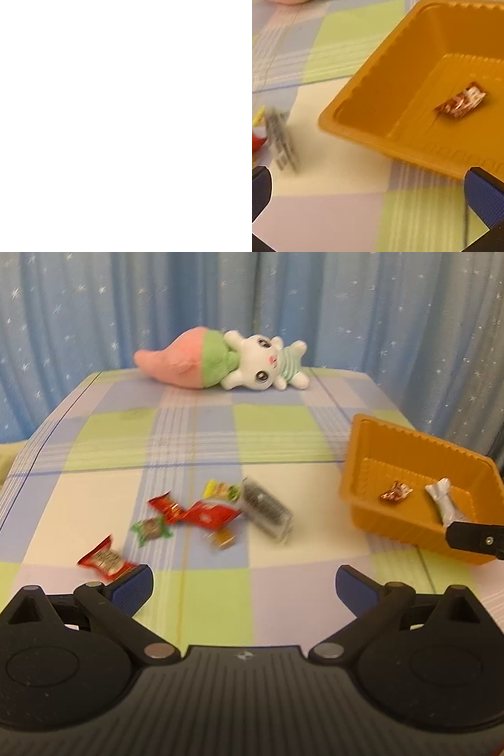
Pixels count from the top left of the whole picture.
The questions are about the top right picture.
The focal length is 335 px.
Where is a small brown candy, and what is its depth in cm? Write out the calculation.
Pixel: (462, 101)
Edge pixels: (444, 115), (482, 90)
Size in the image = √((482 − 444)² + (115 − 90)²) = 45 px
Physical size ≈ 4.5 cm
Depth = focal length × physical size ÷ size in the image = 335 × 4.5 ÷ 45 = 33.5 cm
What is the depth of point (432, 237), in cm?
24.8
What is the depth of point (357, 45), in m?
0.483
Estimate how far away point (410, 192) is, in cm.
28.6
